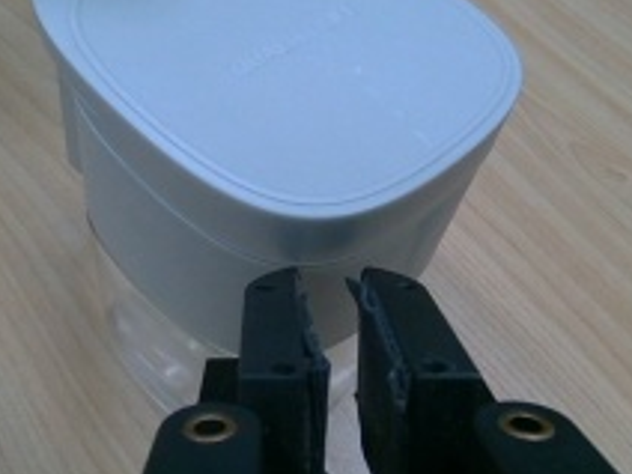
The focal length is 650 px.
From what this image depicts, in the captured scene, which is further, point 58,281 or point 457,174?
point 58,281

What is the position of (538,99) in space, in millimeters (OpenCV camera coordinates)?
(103, -63, 312)

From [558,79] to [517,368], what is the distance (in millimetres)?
164

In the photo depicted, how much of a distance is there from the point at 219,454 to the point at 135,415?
13.8 centimetres

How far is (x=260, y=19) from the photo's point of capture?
118 mm

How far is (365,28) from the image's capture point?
12.2 centimetres

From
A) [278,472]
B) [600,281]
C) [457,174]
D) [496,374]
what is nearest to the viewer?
[278,472]

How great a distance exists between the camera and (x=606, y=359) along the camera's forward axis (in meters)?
0.234

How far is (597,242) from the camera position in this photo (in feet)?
0.872

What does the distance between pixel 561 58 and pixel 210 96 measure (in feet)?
0.906

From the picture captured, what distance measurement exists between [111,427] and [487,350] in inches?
5.02

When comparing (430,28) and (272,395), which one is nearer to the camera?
(272,395)

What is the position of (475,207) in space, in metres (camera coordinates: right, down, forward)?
(0.063, -0.012, 0.265)

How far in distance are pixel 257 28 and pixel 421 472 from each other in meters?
0.080

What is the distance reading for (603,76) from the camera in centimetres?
33.2

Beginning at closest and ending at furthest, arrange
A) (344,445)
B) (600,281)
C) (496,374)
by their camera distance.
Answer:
(344,445), (496,374), (600,281)

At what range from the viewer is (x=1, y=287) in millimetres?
205

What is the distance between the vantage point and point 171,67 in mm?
107

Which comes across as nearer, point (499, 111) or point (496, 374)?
point (499, 111)

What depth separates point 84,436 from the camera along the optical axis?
0.182 m

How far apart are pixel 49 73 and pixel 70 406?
0.146 m

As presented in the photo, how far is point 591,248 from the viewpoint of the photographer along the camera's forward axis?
0.865 ft

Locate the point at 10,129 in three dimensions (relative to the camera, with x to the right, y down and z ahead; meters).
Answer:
(-0.117, -0.041, 0.243)
